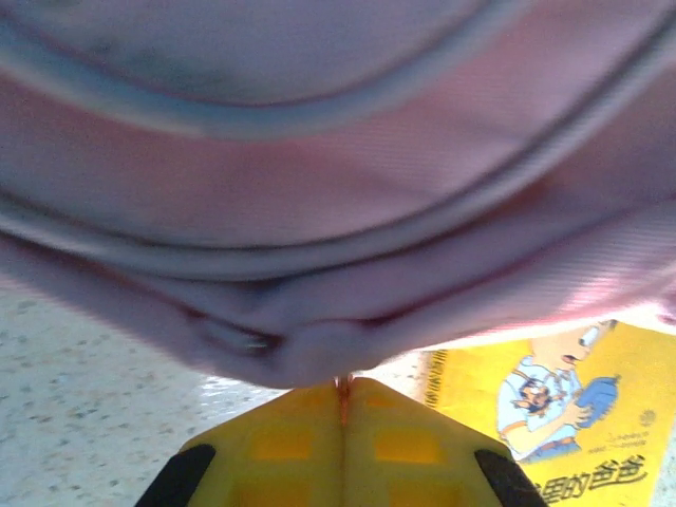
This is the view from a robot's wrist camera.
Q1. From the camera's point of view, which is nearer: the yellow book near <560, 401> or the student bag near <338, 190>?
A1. The student bag.

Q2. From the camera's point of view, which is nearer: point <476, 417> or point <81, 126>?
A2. Point <81, 126>.

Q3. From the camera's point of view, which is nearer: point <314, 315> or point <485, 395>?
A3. Point <314, 315>.

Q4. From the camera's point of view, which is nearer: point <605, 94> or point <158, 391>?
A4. Point <605, 94>.

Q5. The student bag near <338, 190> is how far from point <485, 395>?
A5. About 12.3 cm.

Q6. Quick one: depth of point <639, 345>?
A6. About 20.2 cm.

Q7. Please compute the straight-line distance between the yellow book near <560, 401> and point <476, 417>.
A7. About 4.6 cm.

